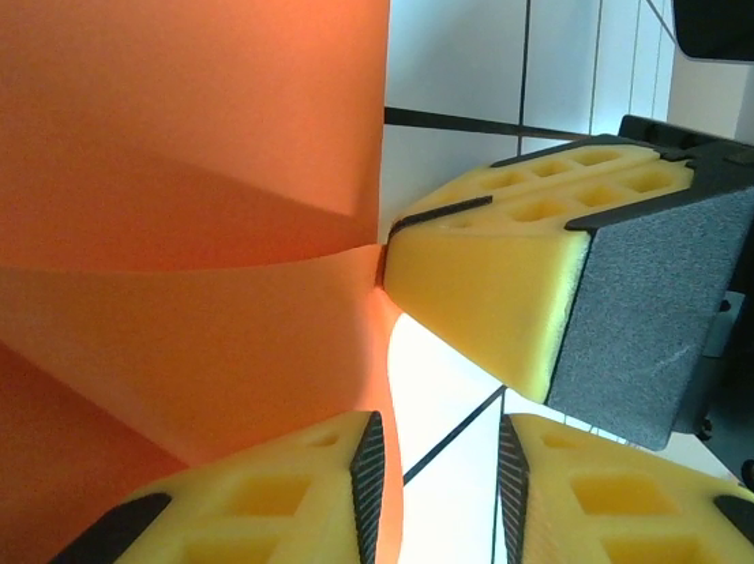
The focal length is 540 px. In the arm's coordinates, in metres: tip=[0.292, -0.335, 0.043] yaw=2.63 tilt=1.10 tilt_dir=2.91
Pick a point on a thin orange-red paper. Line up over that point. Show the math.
Thin orange-red paper: pixel (192, 53)
Spot straight below the gripper: (305, 395)
Gap right in the picture ≈ -0.018 m
Gap up in the picture ≈ 0.063 m
Picture right, in the arm's axes = (cos(yaw), sin(yaw)) = (cos(2.63), sin(2.63)) = (-0.872, 0.490)
Picture up, in the arm's axes = (-sin(yaw), cos(yaw)) = (-0.490, -0.872)
Move = gap right × picture right + gap up × picture up = -0.018 × (-0.872, 0.490) + 0.063 × (-0.490, -0.872) = (-0.015, -0.064) m
Goal = tip + move = (0.292, -0.335) + (-0.015, -0.064) = (0.277, -0.399) m
Length of the move = √((-0.015)² + (-0.064)²) = 0.066 m
Lined up already (within 0.02 m)? 0.066 ≥ 0.02, so no
